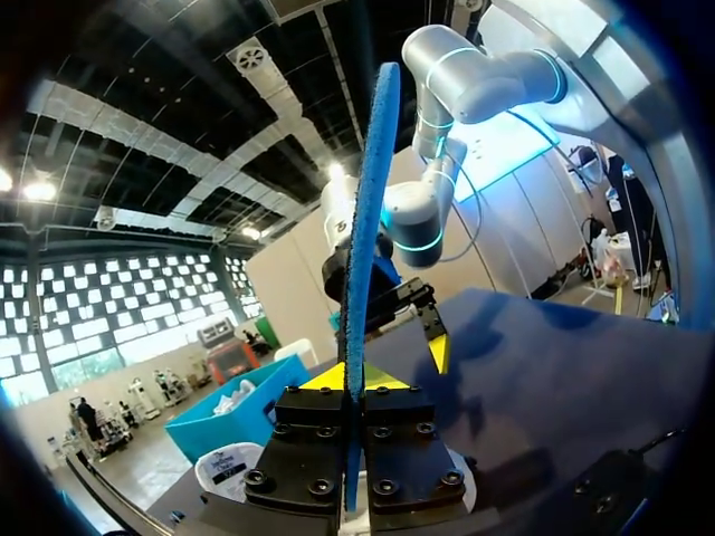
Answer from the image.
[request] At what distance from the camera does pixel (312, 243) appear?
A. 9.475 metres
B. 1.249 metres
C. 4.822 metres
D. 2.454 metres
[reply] D
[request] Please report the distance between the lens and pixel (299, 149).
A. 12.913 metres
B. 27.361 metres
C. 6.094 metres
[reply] C
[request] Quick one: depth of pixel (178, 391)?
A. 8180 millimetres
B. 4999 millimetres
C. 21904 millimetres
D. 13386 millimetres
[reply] B
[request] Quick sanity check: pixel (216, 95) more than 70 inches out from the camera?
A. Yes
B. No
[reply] A
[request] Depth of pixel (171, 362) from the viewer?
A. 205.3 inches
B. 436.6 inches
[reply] A
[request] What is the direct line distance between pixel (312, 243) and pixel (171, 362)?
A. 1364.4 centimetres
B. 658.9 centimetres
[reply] B
